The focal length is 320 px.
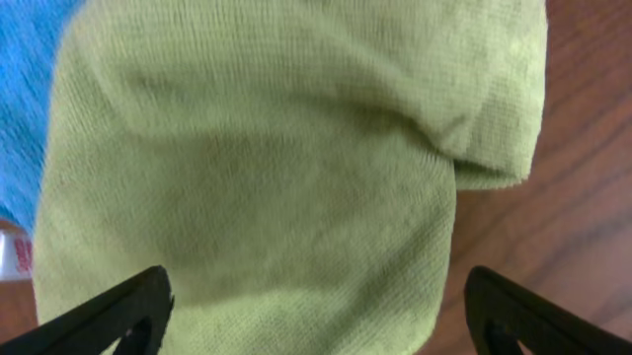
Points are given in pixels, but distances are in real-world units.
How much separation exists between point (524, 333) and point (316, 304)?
69 millimetres

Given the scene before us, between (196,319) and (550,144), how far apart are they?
167 mm

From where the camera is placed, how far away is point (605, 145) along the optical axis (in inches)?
5.54

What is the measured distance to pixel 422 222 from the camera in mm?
112

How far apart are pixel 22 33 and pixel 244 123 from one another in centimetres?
7.2

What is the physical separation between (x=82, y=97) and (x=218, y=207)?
0.051 m

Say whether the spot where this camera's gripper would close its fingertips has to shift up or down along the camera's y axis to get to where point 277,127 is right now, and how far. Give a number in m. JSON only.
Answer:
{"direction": "up", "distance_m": 0.050}

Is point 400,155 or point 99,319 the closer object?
point 99,319

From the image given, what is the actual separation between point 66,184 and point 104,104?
0.030m

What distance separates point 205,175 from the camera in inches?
4.04

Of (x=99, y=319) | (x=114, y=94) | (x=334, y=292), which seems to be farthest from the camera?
(x=334, y=292)

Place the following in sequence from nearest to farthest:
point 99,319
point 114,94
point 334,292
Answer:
point 99,319 < point 114,94 < point 334,292

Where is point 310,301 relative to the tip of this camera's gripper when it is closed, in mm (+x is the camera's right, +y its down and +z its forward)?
(-1, 11, 23)

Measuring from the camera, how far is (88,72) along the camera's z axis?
89 mm

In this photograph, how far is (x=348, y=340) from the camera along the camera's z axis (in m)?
0.118

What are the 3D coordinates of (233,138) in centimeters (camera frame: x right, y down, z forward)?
(-2.4, -1.2, 9.9)

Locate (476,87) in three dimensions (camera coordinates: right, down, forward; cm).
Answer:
(5.1, -2.8, 9.9)

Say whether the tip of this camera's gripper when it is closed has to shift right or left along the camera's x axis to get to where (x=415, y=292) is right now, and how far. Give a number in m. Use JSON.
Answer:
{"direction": "right", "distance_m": 0.037}

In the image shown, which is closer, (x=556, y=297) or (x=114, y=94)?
(x=114, y=94)

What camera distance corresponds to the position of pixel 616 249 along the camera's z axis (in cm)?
13.1

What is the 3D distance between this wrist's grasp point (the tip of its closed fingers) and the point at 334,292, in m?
0.025

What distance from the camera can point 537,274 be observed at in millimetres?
132

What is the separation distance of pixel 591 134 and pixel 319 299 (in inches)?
5.52

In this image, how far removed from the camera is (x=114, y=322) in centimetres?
7.2

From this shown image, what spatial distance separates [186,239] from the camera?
109 mm

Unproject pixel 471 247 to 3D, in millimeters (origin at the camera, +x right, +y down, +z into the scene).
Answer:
(68, 30, 136)

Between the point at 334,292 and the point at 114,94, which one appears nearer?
the point at 114,94
